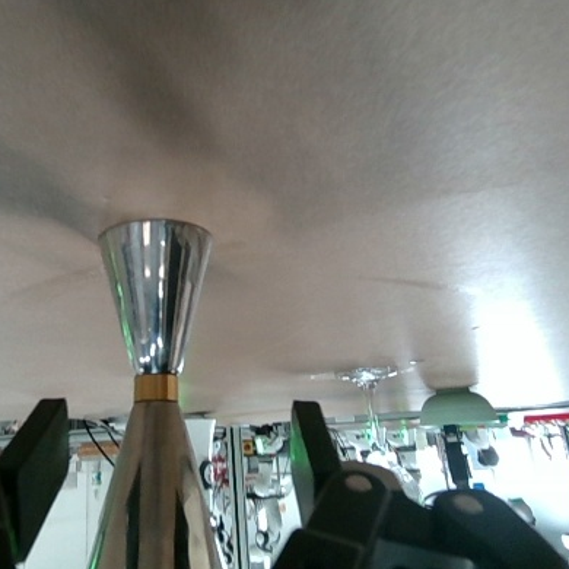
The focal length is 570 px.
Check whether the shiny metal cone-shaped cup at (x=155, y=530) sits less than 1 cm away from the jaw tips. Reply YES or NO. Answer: NO.
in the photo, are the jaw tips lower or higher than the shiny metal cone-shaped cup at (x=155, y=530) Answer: Higher.
